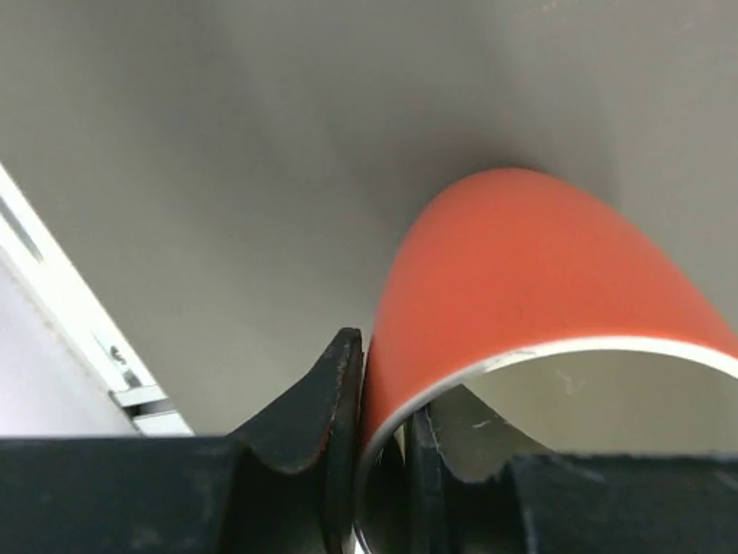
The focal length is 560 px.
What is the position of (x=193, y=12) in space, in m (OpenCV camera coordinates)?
(-0.050, -0.076, 0.161)

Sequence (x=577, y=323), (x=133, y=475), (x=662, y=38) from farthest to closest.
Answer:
(x=662, y=38)
(x=577, y=323)
(x=133, y=475)

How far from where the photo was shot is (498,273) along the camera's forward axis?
0.101 m

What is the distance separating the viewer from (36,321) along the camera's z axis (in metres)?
0.290

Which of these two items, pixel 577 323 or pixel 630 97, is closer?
pixel 577 323

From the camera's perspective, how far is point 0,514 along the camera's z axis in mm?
32

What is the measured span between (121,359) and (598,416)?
0.222 metres

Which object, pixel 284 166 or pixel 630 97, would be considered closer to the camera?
pixel 630 97

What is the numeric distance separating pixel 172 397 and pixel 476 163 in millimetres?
170

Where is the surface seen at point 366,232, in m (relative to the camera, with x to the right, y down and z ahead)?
(-0.001, -0.015, 0.193)

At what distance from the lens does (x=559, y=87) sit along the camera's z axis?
159 millimetres

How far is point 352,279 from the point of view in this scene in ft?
0.671

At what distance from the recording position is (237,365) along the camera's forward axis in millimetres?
237

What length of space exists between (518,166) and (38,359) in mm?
262

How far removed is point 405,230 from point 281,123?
53 mm

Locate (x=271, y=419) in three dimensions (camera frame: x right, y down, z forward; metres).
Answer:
(-0.015, 0.022, 0.088)

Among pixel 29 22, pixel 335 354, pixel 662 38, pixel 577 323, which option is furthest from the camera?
pixel 29 22

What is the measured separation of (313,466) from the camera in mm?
62

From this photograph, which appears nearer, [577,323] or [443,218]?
[577,323]

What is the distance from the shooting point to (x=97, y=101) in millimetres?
180

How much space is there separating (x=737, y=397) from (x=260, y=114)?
0.145 m

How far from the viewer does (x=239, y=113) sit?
0.576 feet

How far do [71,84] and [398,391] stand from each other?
15.2 cm
